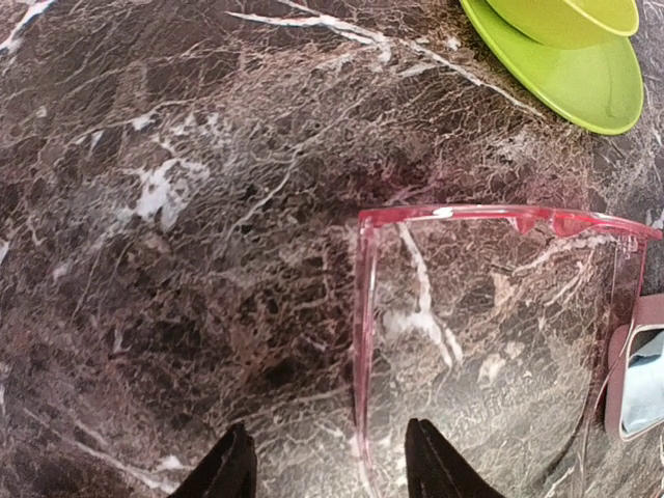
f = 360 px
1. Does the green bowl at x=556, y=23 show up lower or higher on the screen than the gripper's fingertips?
higher
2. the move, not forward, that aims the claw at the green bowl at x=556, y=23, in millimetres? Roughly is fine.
107 right, then 136 up
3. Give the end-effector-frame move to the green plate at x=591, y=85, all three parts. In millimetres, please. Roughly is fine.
161 right, then 115 up, then 124 forward
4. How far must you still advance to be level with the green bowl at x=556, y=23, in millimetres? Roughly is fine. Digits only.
90
